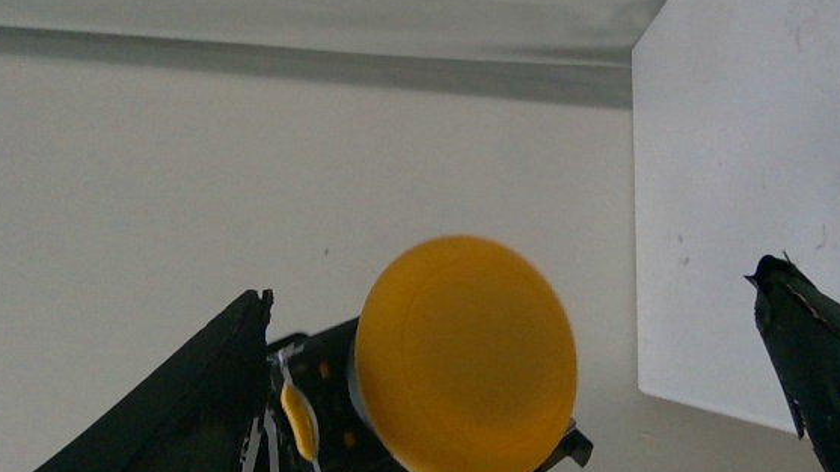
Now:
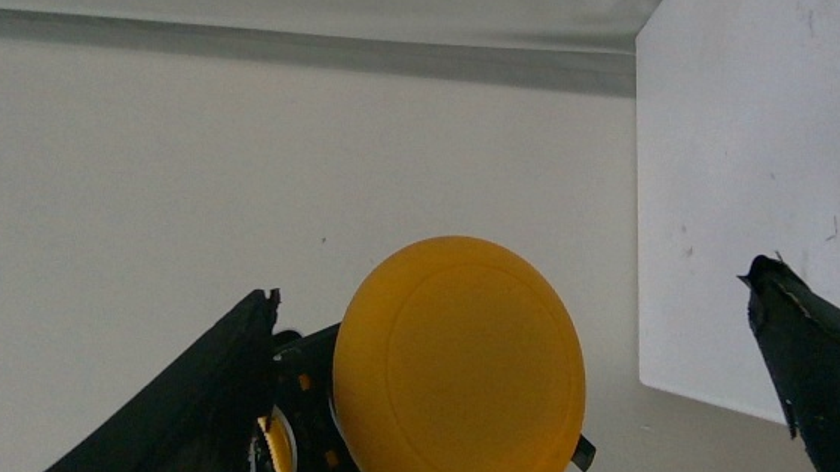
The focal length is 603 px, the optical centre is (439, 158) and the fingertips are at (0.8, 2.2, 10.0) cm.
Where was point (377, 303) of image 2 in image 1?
[394, 293]
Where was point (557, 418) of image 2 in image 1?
[552, 394]
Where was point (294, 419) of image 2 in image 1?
[316, 403]
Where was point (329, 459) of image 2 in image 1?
[347, 440]
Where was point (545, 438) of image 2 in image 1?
[542, 411]
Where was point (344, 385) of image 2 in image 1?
[366, 364]
